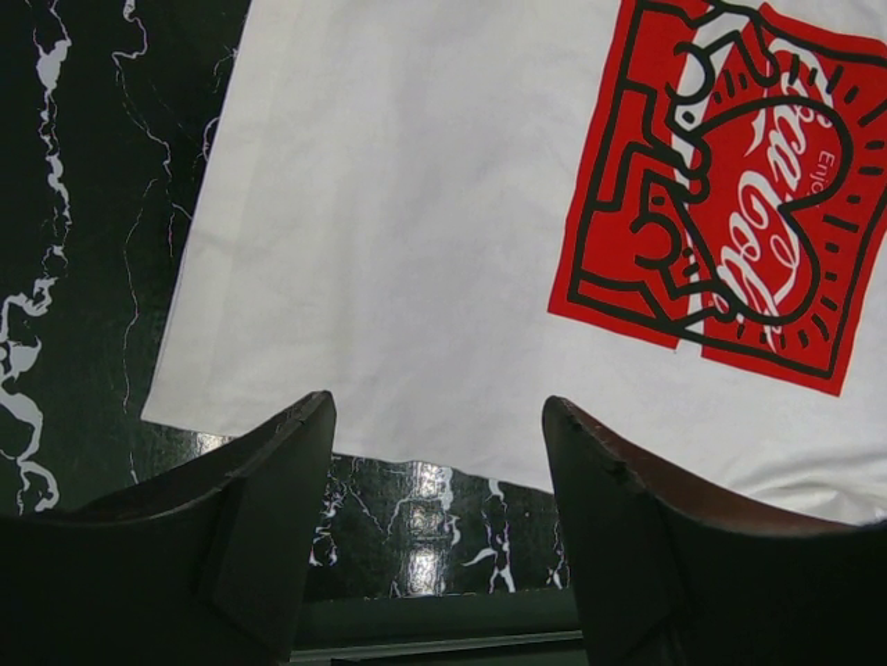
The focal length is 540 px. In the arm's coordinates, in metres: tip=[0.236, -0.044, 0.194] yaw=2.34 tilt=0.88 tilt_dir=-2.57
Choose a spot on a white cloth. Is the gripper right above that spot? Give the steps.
White cloth: at (377, 236)
Where the gripper would land: (369, 366)
Offset right in the image ≈ 0.002 m
Offset up in the image ≈ 0.079 m
Image right, in the arm's axes = (cos(yaw), sin(yaw)) = (cos(2.34), sin(2.34)) = (-0.696, 0.718)
Image up, in the arm's axes = (-sin(yaw), cos(yaw)) = (-0.718, -0.696)
Move = offset right * image right + offset up * image up = 0.002 * (-0.696, 0.718) + 0.079 * (-0.718, -0.696) = (-0.058, -0.054) m
Target = tip + move = (0.236, -0.044) + (-0.058, -0.054) = (0.178, -0.098) m
Length of the move = sqrt((-0.058)^2 + (-0.054)^2) = 0.079 m
Lined up (within 0.02 m)? 0.079 >= 0.02, so no
